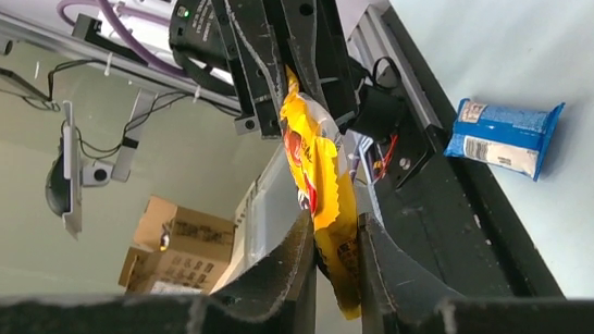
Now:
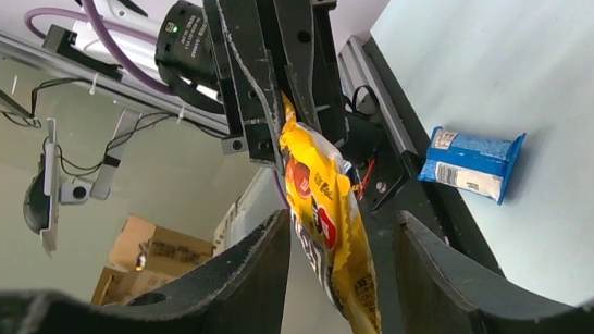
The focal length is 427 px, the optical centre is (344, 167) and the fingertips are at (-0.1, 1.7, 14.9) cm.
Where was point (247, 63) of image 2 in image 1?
[250, 40]
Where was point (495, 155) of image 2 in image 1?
[530, 127]
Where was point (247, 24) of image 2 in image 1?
[249, 1]
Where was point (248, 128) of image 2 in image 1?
[258, 107]
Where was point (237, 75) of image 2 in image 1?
[243, 53]
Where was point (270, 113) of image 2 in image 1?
[273, 87]
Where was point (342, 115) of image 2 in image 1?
[351, 88]
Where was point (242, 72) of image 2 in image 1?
[246, 49]
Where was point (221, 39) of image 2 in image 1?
[226, 19]
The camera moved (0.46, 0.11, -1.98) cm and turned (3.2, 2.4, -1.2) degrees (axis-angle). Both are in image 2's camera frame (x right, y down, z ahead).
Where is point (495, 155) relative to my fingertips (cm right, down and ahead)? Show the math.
In image 1: (530, 127)
Lens distortion: small
Without the rotation = (530, 127) rotated by (-3.2, -2.4, 1.2) degrees = (509, 155)
Shift in x = 509 - 495 = 14 px
Pixels from centre = 509 - 344 = 165 px
Depth = (focal length · move right - pixels from centre · move ahead) / shift = (427 · 0.46 - 165 · (-1.98)) / 14 = (196.42 - (-326.7)) / 14 = 523.12 / 14 = 37.4 cm
Right of the camera = (x - centre x) · depth / focal length = (495 - 344) · 37.4 / 427 = 13.2 cm
Down from the camera = (y - centre y) · depth / focal length = (155 - 167) · 37.4 / 427 = -1.1 cm
From the fingertips = (right, down, depth) - fingertips = (13.2, -1.1, 37.4) - (-0.1, 1.7, 14.9) = (13.3, -2.8, 22.5) cm
Between the fingers? no
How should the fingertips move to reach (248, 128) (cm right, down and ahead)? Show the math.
In image 1: (258, 107)
Lens distortion: small
Without the rotation = (258, 107) rotated by (-3.2, -2.4, 1.2) degrees = (241, 129)
Shift in x = 241 - 248 = -7 px, too small to triangulate
Depth by eye ≈ 24.8 cm
Right of the camera = (x - centre x) · depth / focal length = (248 - 344) · 24.8 / 427 = -5.6 cm
Down from the camera = (y - centre y) · depth / focal length = (128 - 167) · 24.8 / 427 = -2.3 cm
From the fingertips = (right, down, depth) - fingertips = (-5.6, -2.3, 24.8) - (-0.1, 1.7, 14.9) = (-5.5, -4.0, 9.9) cm
Between the fingers? no
